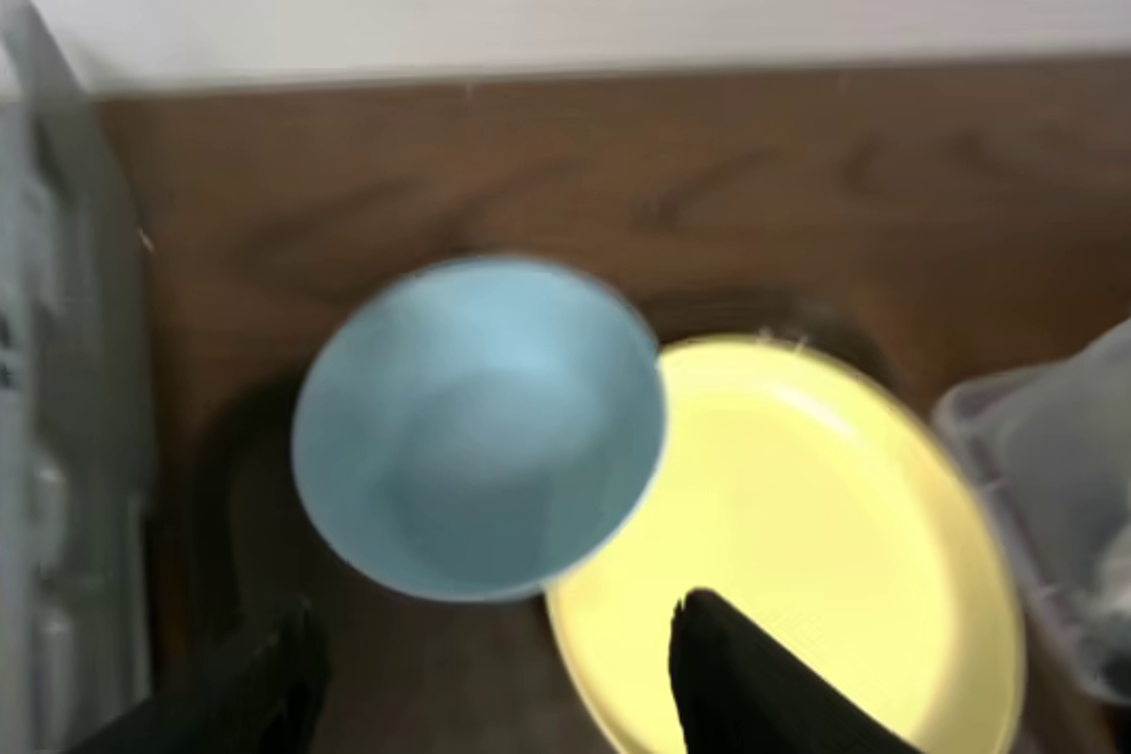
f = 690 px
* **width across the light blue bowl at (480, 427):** 122 millimeters.
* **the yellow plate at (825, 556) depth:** 277 millimeters.
